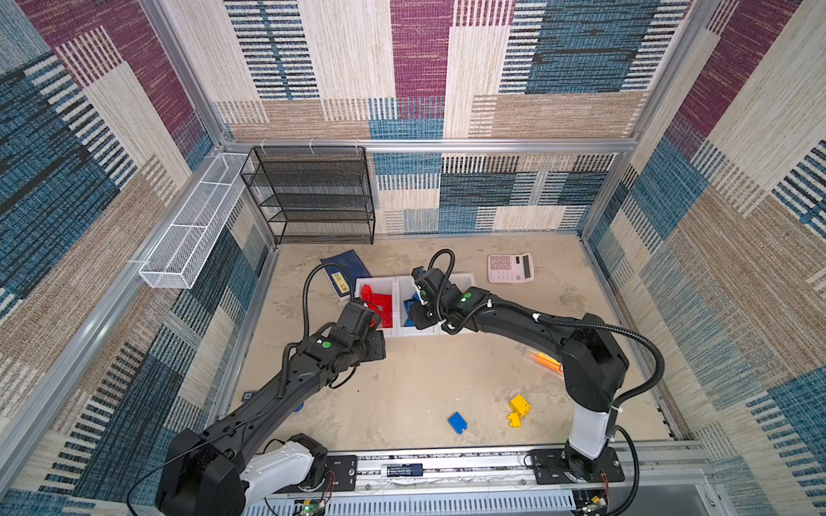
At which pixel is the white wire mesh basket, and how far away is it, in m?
(174, 262), 0.710 m
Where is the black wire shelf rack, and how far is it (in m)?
(307, 194), 1.114 m
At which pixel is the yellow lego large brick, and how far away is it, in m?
(522, 407), 0.815 m
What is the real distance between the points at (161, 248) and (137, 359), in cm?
23.0
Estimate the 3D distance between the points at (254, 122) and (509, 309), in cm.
85.0
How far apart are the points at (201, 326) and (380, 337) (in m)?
0.490
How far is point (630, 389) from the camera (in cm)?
50.6
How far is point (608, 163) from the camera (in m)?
1.045
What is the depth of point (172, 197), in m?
0.769
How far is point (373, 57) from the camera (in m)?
0.786
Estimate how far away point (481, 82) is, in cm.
84.4
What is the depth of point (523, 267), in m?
1.089
